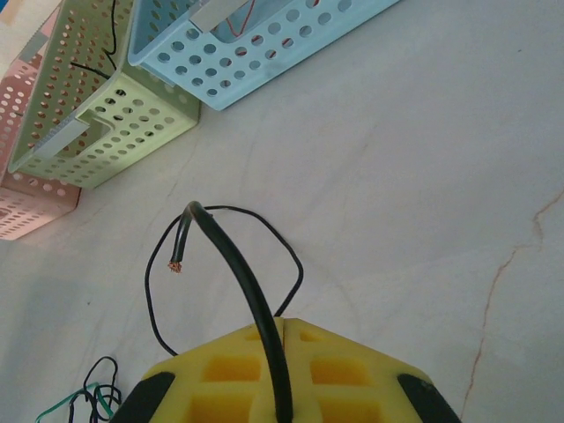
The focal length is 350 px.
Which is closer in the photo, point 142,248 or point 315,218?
point 315,218

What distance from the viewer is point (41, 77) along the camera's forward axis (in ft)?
1.35

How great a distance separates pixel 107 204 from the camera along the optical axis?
0.38 meters

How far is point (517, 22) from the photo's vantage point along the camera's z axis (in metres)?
0.17

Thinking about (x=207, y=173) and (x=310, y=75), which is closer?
(x=310, y=75)

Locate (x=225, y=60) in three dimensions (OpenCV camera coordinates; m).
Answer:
(-0.040, -0.110, 0.251)

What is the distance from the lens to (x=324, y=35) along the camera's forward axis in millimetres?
235

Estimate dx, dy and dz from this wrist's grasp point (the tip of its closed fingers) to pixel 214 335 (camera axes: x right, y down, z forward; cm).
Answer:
(-4.4, 4.6, 12.9)

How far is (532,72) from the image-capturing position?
0.521ft

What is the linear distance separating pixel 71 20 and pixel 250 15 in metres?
0.32

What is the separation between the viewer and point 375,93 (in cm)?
20.9

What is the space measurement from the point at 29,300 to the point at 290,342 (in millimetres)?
470

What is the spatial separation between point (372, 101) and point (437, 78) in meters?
0.04

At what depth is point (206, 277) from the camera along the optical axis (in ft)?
0.81

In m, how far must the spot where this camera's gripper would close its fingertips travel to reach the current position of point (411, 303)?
0.09

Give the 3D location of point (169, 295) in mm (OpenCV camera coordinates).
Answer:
(-84, 64, 263)

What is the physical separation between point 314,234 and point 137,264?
0.587ft

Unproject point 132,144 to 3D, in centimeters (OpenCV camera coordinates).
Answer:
(-14.2, -6.4, 33.2)

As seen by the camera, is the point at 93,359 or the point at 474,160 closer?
the point at 474,160

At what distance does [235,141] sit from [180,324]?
0.473 feet

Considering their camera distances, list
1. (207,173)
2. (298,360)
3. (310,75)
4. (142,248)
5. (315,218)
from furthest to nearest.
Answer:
1. (142,248)
2. (207,173)
3. (310,75)
4. (315,218)
5. (298,360)

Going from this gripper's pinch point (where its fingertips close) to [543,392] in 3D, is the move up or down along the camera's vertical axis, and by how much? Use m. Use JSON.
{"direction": "down", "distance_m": 0.031}

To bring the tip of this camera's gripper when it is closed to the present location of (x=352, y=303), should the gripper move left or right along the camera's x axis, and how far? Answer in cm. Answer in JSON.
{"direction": "right", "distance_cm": 3.5}

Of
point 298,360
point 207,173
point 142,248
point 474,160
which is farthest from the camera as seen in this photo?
point 142,248

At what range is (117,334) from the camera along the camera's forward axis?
0.943 feet

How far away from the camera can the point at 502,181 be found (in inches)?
5.98
